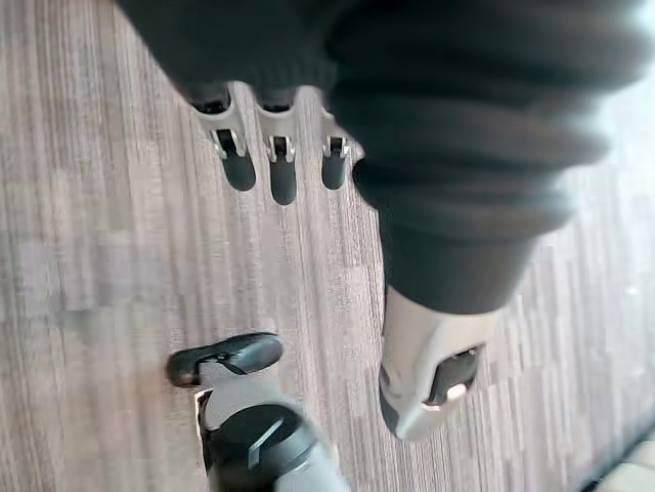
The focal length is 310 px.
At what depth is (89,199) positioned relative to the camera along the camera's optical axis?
0.514m

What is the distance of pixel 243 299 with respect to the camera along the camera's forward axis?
1.986 ft

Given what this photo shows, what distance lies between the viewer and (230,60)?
2.63 inches

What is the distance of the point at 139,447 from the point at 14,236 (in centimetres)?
39.4

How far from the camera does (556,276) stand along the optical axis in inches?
43.68

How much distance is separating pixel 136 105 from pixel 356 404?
2.444 feet

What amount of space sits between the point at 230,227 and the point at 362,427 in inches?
21.35

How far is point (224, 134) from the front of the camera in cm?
13.9

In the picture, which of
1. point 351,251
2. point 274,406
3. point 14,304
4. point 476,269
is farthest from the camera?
point 351,251

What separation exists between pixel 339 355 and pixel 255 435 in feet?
1.456

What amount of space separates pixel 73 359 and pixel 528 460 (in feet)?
4.312

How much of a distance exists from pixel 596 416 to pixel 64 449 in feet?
5.624

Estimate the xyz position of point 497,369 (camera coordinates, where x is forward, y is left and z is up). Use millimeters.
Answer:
(961, -498, -355)

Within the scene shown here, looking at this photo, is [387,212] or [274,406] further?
[274,406]

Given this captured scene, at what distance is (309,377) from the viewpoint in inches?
26.11

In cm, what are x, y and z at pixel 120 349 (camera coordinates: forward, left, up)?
(52.4, 36.3, -15.9)

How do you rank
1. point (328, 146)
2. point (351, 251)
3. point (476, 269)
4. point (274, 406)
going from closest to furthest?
1. point (476, 269)
2. point (328, 146)
3. point (274, 406)
4. point (351, 251)

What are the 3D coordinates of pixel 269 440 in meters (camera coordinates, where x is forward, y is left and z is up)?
(0.264, 0.057, -0.157)

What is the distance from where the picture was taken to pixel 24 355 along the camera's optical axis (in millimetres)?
473

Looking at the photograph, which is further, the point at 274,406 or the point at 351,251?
the point at 351,251

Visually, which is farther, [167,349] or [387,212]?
[167,349]

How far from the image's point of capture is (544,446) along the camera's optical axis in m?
1.093

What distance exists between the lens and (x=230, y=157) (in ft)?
0.507
